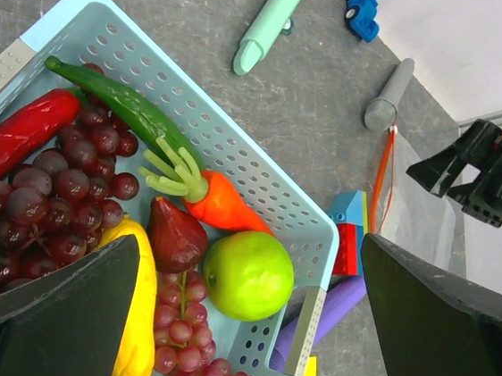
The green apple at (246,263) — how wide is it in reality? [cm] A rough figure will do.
7 cm

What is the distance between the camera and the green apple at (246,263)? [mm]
312 mm

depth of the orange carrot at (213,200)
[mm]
303 mm

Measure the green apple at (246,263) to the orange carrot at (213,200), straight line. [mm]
58 mm

